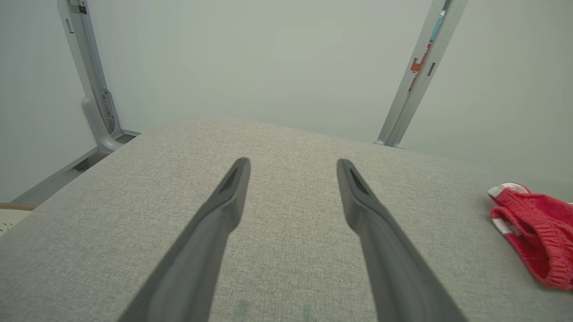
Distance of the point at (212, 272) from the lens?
I'd estimate 6.6 cm.

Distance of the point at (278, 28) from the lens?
I'd estimate 60.0 cm.

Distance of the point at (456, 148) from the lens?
I'd estimate 69.8 cm.

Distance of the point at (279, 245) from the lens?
I'd estimate 20.2 cm.

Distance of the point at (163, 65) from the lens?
I'd estimate 70.4 cm.

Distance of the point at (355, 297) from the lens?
I'd estimate 17.2 cm.

